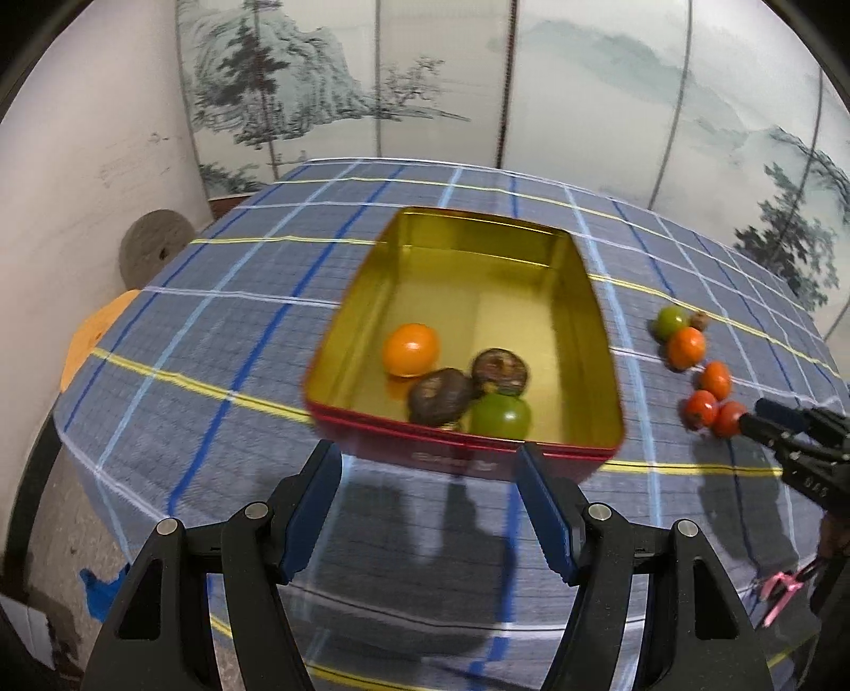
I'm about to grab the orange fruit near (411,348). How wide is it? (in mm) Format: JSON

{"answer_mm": 37}

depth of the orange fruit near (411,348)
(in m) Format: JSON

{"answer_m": 0.208}

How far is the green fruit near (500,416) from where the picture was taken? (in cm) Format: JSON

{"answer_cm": 17.6}

